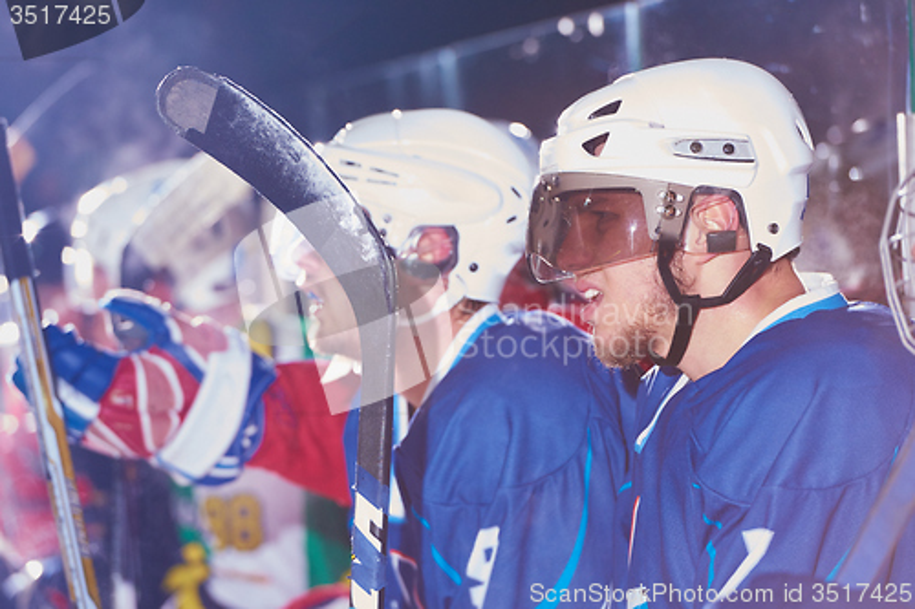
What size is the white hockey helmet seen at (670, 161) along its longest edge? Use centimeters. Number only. 26.7
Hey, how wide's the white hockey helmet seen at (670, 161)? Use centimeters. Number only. 18.1
